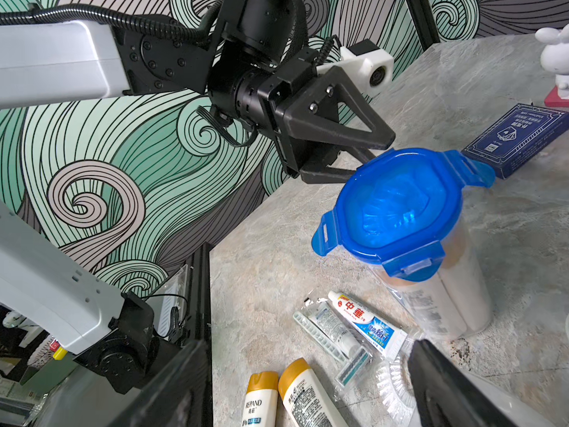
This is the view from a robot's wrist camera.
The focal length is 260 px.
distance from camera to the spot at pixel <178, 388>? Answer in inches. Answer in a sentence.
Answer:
The camera sees the spot at pixel <178, 388> at a depth of 3.3 in.
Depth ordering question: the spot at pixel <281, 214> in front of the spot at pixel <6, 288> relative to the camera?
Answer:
No.
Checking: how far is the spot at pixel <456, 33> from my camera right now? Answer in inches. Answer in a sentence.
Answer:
The spot at pixel <456, 33> has a depth from the camera of 20.8 in.
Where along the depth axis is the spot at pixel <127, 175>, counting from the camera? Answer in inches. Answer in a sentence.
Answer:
The distance between the lens and the spot at pixel <127, 175> is 23.2 in.
